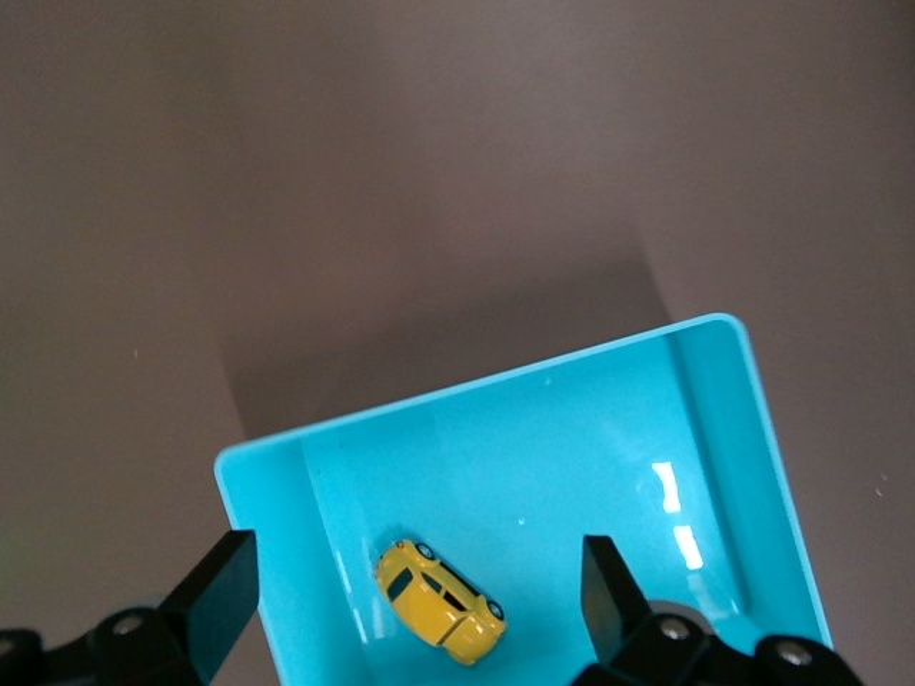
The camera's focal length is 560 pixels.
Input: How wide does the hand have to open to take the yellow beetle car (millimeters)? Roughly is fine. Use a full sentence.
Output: The width of the yellow beetle car is 50 mm.
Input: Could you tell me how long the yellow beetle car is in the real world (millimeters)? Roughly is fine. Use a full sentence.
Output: Lengthwise, the yellow beetle car comes in at around 105 mm.
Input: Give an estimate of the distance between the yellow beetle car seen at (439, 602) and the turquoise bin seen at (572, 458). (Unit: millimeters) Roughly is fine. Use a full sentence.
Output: In the real scene, the yellow beetle car and the turquoise bin are separated by 143 mm, point to point.
